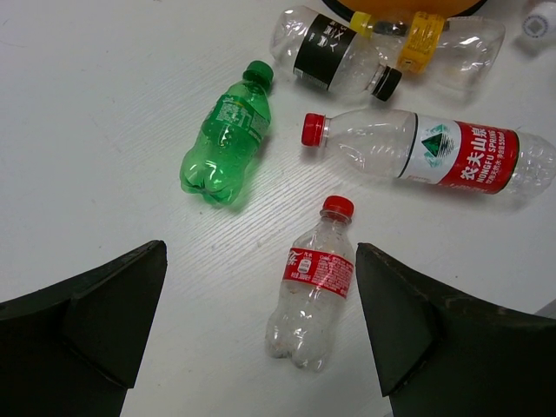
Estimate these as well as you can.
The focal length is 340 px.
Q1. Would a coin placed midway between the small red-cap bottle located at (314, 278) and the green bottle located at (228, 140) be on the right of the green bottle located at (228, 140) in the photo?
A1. yes

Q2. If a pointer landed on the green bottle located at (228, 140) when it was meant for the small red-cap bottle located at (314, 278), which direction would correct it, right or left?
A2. right

